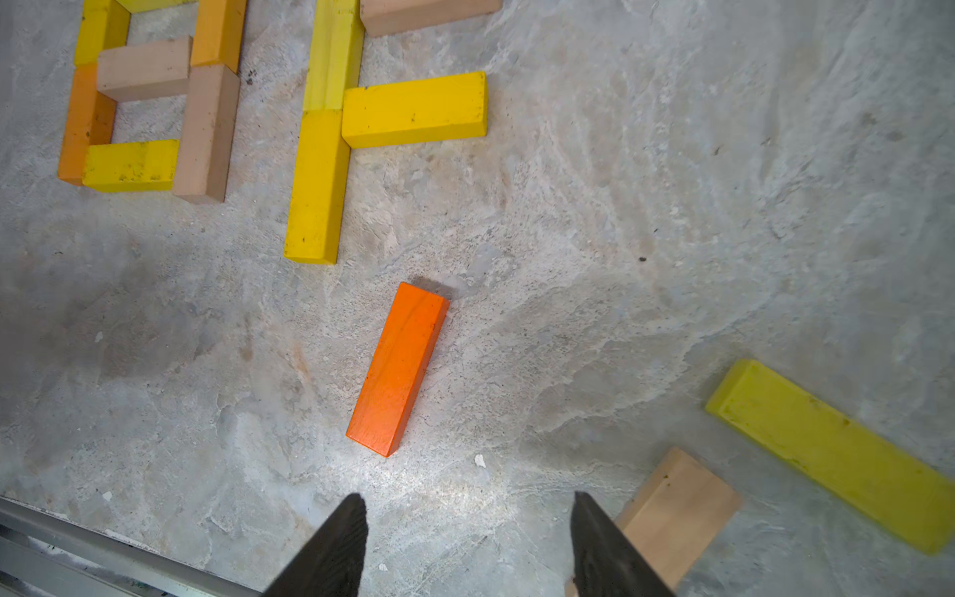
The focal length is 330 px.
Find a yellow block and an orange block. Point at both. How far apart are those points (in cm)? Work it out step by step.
Yellow block: at (426, 110), depth ≈ 20.2 cm
Orange block: at (416, 318), depth ≈ 19.4 cm
Offset in the image plane ≈ 11.7 cm
Depth offset = 20.2 - 19.4 = 0.8 cm
Straight-line distance = sqrt(offset in the image plane^2 + depth offset^2) = sqrt(11.7^2 + 0.8^2) = 11.7 cm
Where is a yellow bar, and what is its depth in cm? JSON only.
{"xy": [124, 166], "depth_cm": 25.6}
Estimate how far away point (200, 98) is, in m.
0.243
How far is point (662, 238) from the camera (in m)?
0.181
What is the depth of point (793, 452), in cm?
14.9
